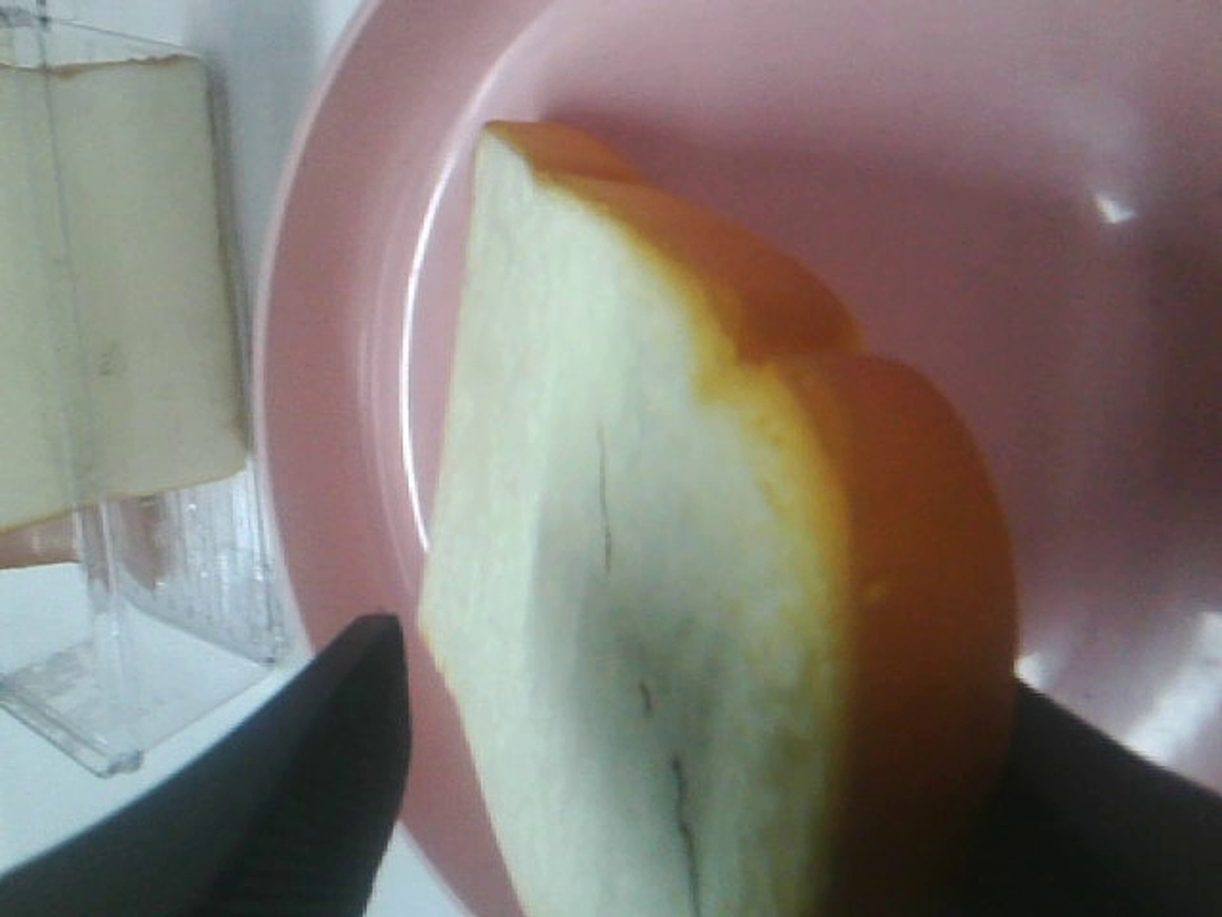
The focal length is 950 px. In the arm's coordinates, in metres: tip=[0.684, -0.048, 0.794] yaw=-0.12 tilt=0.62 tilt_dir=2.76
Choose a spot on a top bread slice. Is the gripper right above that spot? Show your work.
Top bread slice: pixel (655, 736)
Where the gripper would land: (613, 670)
Offset right in the picture ≈ 0.018 m
Offset up in the picture ≈ 0.007 m, after correcting for the viewing angle (in raw pixels, the point is below the landing spot)
Picture right, in the arm's axes = (cos(yaw), sin(yaw)) = (cos(-0.12), sin(-0.12)) = (0.993, -0.120)
Picture up, in the arm's axes = (-sin(yaw), cos(yaw)) = (0.120, 0.993)
Move = offset right · picture right + offset up · picture up = 0.018 · (0.993, -0.120) + 0.007 · (0.120, 0.993) = (0.019, 0.005) m
New position = tip + move = (0.684, -0.048) + (0.019, 0.005) = (0.703, -0.043) m
Distance to move = √(0.019² + 0.005²) = 0.01965 m
Lined up (within 0.02 m)? 0.01965 < 0.02, so yes
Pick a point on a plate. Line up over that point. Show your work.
Plate: pixel (995, 172)
Where the gripper would land: (613, 670)
Offset right in the picture ≈ 0.030 m
Offset up in the picture ≈ 0.062 m
Picture right, in the arm's axes = (cos(yaw), sin(yaw)) = (cos(-0.12), sin(-0.12)) = (0.993, -0.120)
Picture up, in the arm's axes = (-sin(yaw), cos(yaw)) = (0.120, 0.993)
Move = offset right · picture right + offset up · picture up = 0.030 · (0.993, -0.120) + 0.062 · (0.120, 0.993) = (0.037, 0.058) m
New position = tip + move = (0.684, -0.048) + (0.037, 0.058) = (0.721, 0.010) m
Distance to move = √(0.037² + 0.058²) = 0.069 m
Lined up to begin with (within 0.02 m)? 0.069 ≥ 0.02, so no
